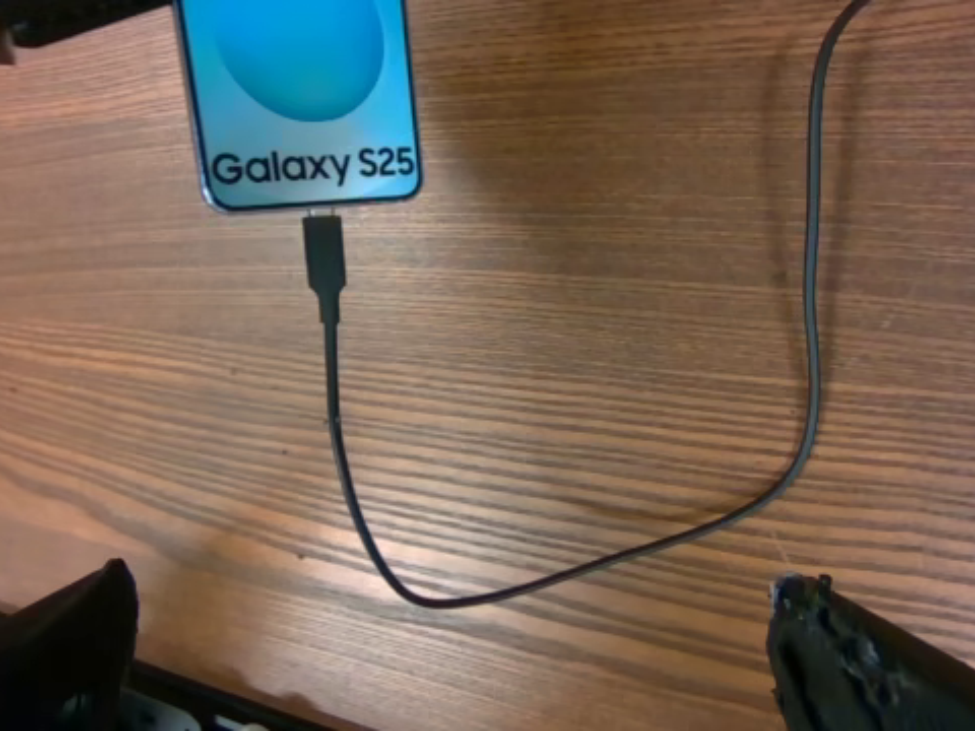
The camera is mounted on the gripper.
Measured along the approach axis, the fingertips are short of the phone by 14.2cm.
Laterally, the phone lies away from the gripper tips by 4.8cm to the left.
In the eye-in-hand camera, the up/down gap between the gripper's aim and the phone is 7.2cm up.
